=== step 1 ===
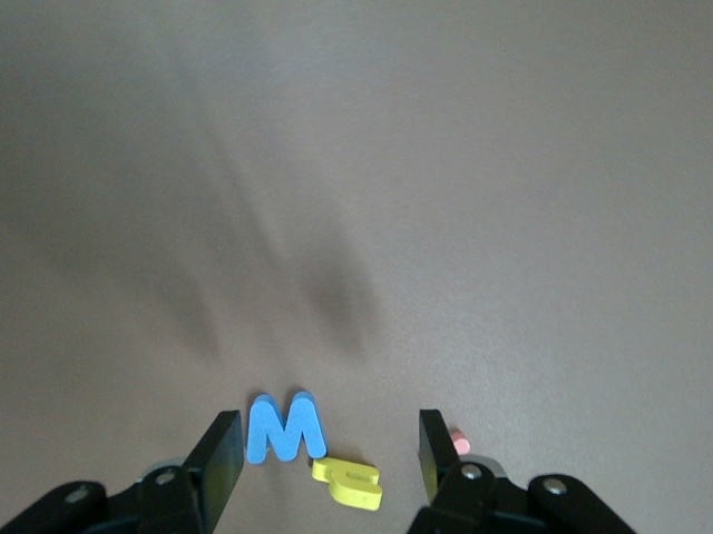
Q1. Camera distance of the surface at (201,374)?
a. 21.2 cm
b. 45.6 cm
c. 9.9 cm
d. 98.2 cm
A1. a

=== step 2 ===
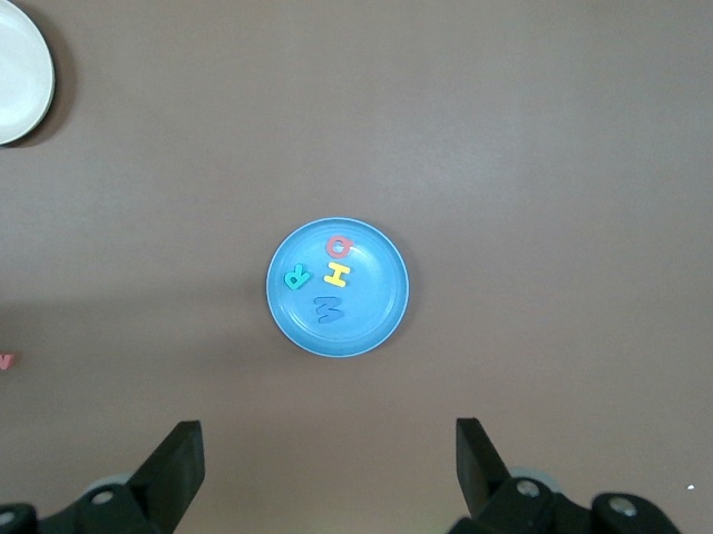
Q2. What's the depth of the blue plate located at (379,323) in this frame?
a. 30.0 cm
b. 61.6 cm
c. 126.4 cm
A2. b

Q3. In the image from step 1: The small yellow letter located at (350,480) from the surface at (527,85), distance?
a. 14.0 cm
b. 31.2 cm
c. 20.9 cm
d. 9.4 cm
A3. c

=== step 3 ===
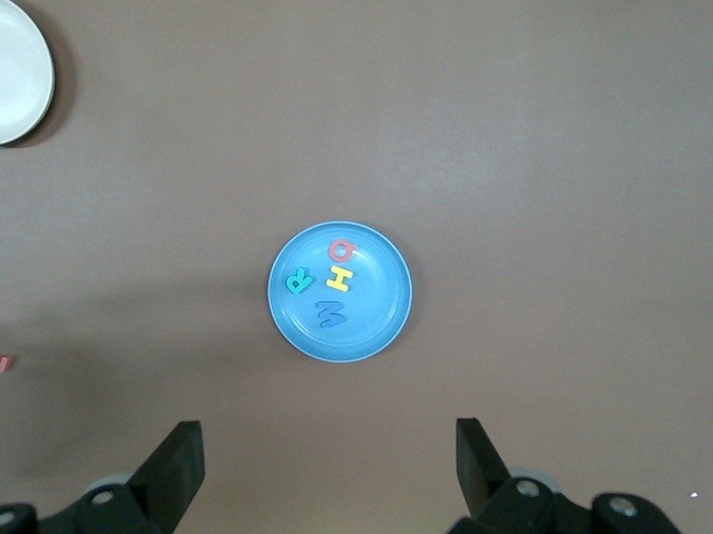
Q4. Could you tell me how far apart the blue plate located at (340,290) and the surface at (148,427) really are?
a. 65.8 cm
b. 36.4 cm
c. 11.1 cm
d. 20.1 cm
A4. b

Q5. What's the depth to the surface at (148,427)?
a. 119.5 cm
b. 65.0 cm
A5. b

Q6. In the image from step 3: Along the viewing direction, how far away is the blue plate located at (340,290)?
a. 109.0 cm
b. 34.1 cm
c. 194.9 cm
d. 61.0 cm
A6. d

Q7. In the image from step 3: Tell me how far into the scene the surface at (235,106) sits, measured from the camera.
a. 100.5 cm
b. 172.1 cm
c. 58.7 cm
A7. c

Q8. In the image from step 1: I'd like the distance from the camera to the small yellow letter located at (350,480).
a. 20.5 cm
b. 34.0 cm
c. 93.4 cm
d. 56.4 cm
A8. a

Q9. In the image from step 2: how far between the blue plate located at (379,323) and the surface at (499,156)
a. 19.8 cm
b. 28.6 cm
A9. b

